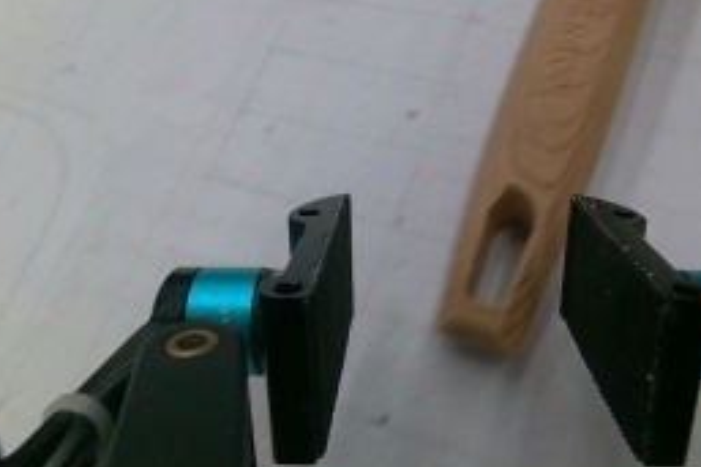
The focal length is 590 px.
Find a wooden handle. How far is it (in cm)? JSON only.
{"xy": [563, 94], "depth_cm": 12.3}
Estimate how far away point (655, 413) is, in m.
0.072
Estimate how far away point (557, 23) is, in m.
0.129
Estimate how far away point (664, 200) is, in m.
0.124
